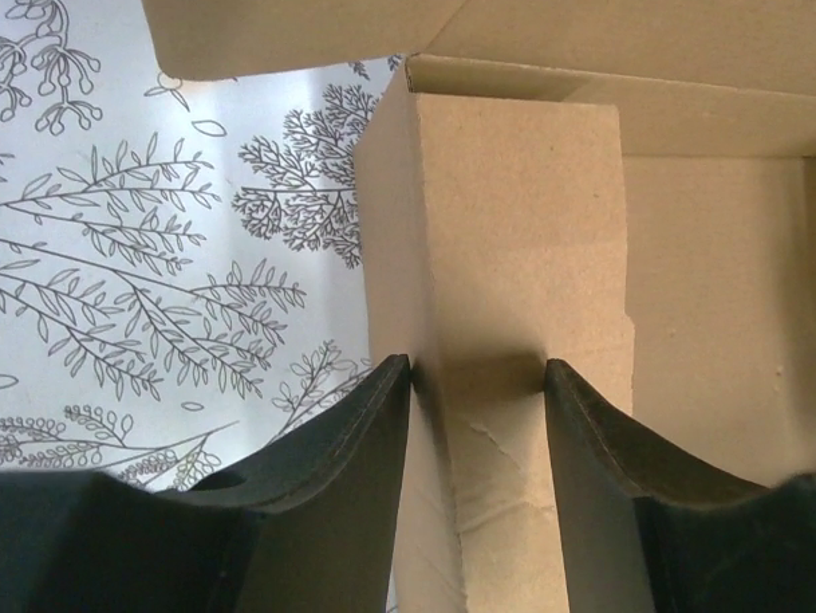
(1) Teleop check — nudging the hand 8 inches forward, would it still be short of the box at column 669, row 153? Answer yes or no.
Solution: no
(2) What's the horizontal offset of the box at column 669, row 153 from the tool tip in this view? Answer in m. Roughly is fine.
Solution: right 0.08 metres
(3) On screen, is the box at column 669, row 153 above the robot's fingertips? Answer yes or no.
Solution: yes
